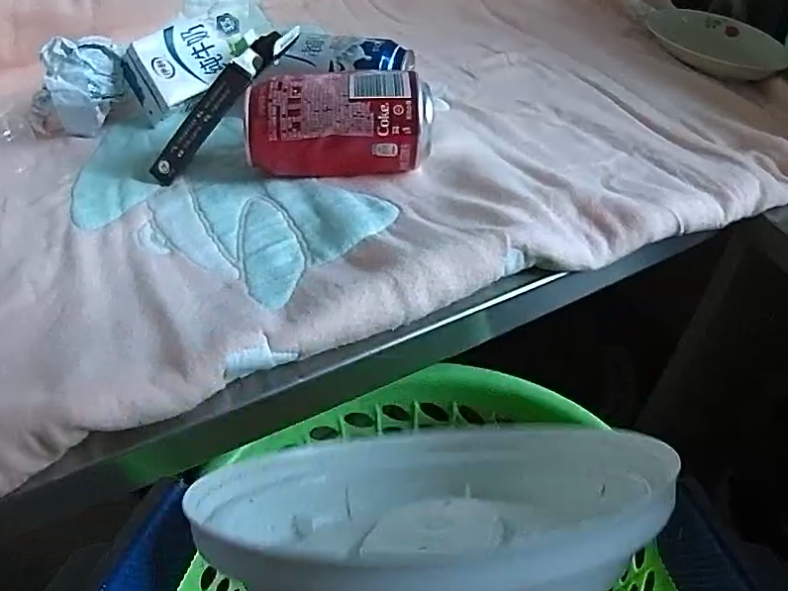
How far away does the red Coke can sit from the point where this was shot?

~34.5 cm

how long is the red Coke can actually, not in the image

~11.2 cm

